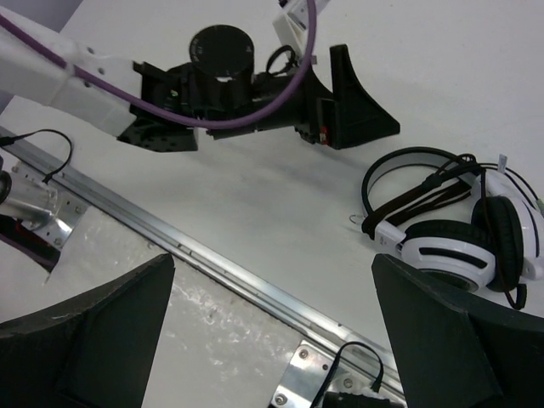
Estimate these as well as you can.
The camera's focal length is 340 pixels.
side shift to align with the ear cup located at (501, 212) = 0.232 meters to the right
gripper lateral delta to the headphones located at (495, 250) = 0.220 meters to the right
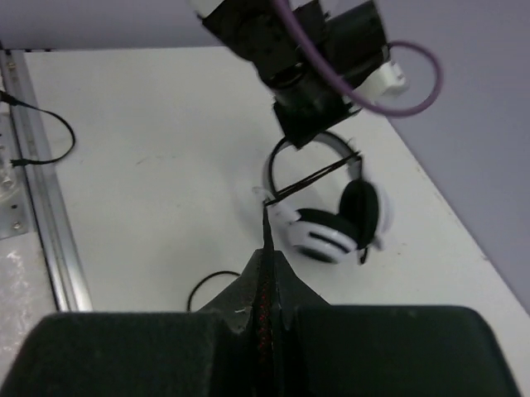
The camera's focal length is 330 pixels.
side shift to align with the ear cup located at (359, 202) = 0.129 meters to the right
gripper lateral delta to the headphones located at (320, 235) = 0.073 meters to the right
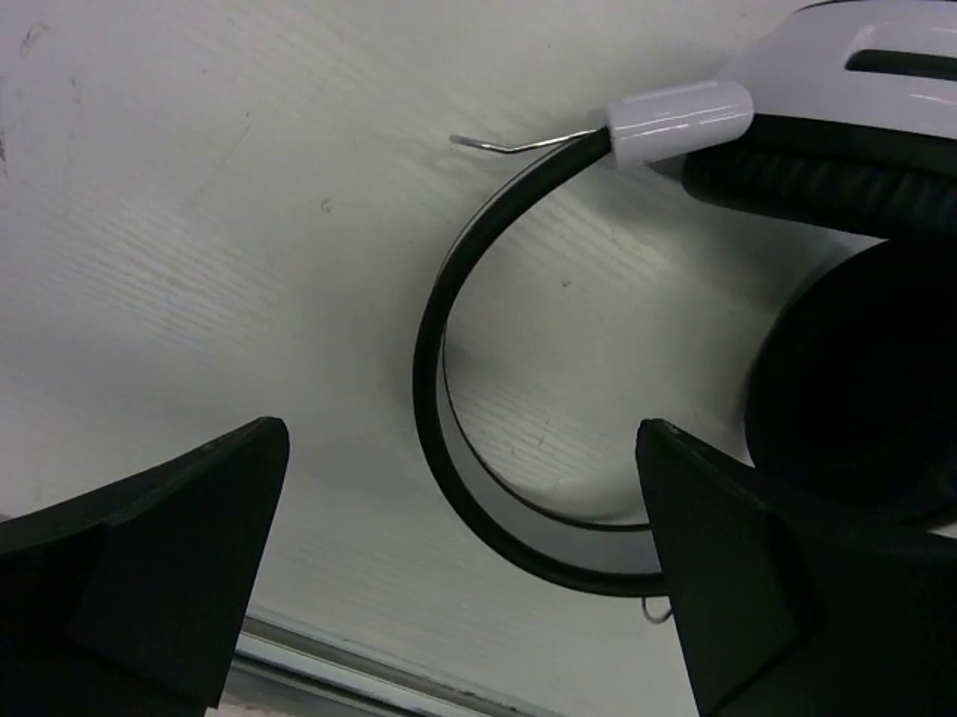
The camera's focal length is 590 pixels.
side shift to align with the headphones located at (826, 127) = 0.089 meters to the right
gripper lateral delta to the ear cup located at (862, 179) = 0.097 meters to the right
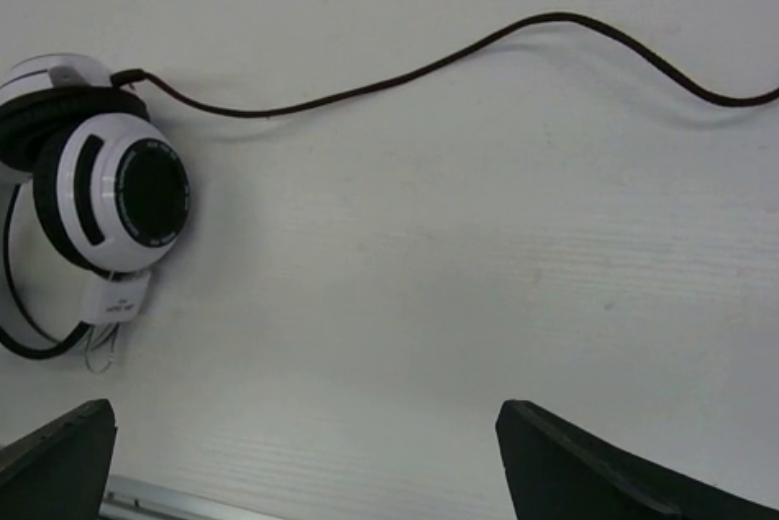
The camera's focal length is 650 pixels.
side shift to align with the headphones located at (71, 135) = 0.133 meters to the left
gripper lateral delta to the ear cup located at (25, 122) = 0.166 meters to the left
